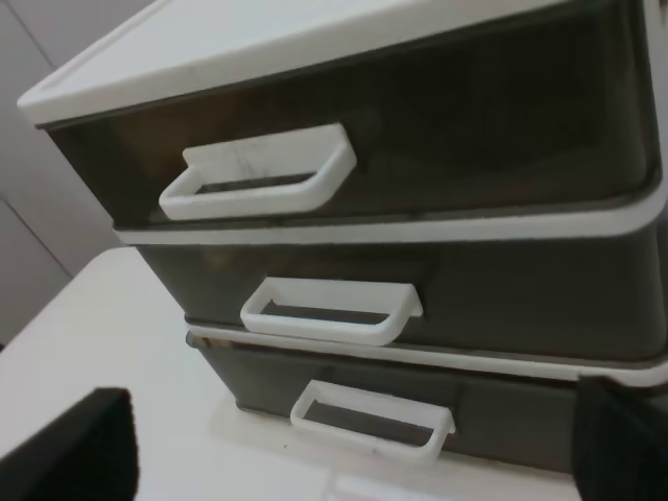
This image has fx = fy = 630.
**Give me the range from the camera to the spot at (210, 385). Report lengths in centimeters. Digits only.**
55.9

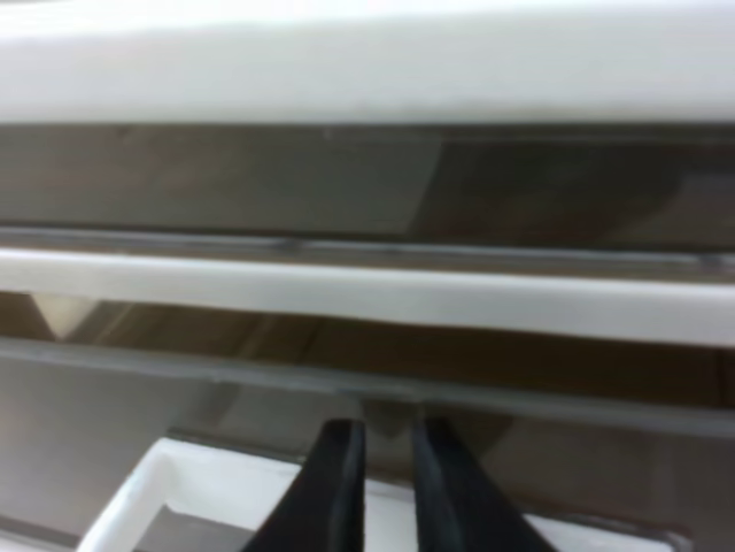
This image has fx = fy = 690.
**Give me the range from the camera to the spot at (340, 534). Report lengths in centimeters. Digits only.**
8.4

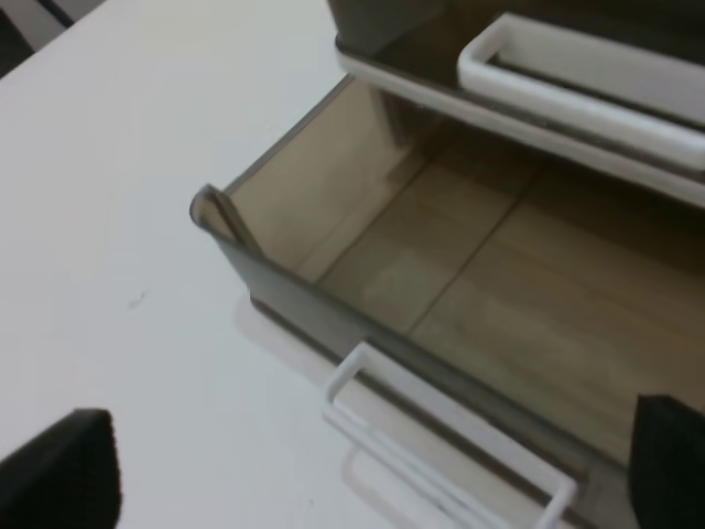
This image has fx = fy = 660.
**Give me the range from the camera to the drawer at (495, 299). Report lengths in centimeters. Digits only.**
35.9

